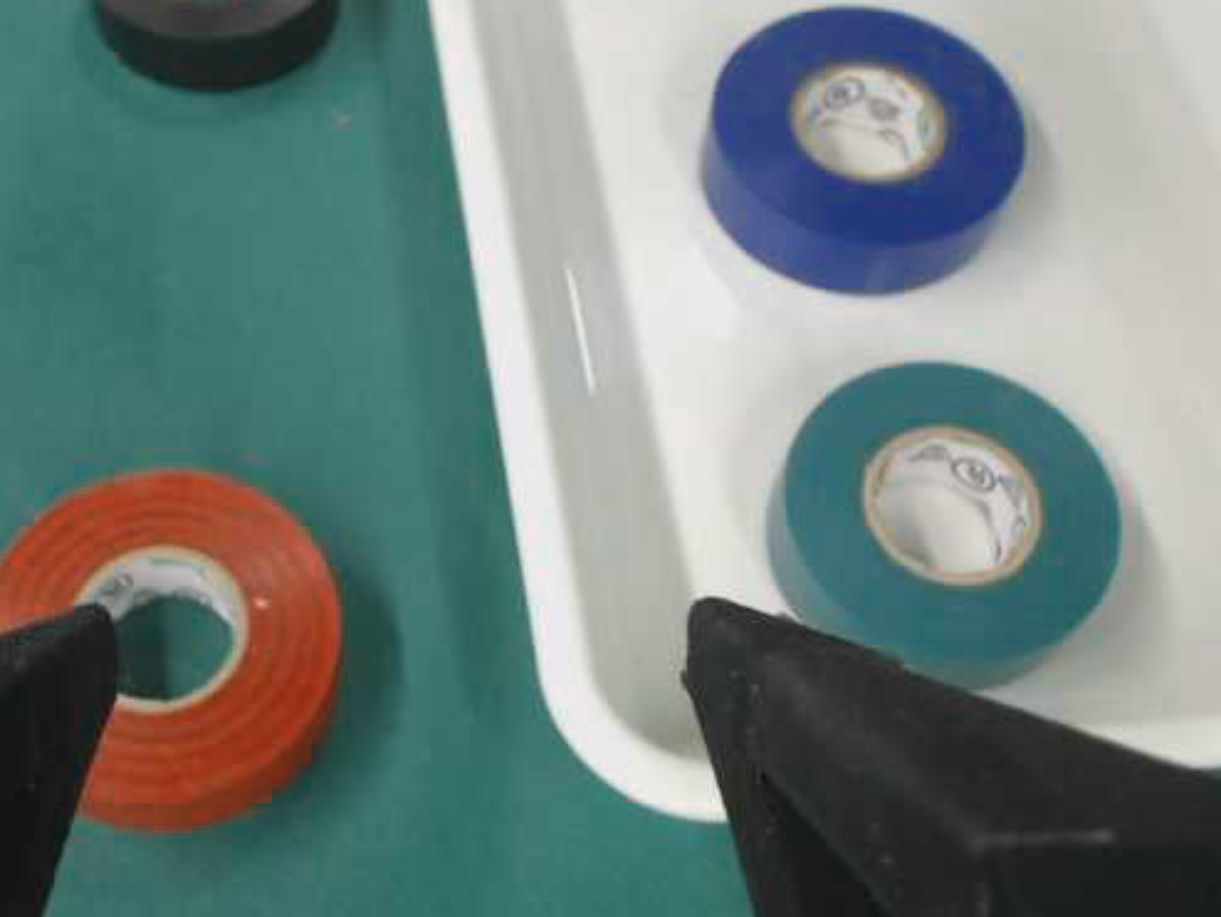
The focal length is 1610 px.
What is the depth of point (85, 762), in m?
0.15
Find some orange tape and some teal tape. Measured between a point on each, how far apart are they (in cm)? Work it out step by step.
Orange tape: at (191, 762), depth ≈ 31.0 cm
Teal tape: at (970, 629), depth ≈ 32.0 cm
Difference in the image plane ≈ 15.6 cm
Depth difference = 32.0 - 31.0 = 1.0 cm
Straight-line distance = √(difference in the image plane² + depth difference²) = √(15.6² + 1.0²) = 15.6 cm
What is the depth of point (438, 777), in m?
0.33
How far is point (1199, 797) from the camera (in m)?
0.10
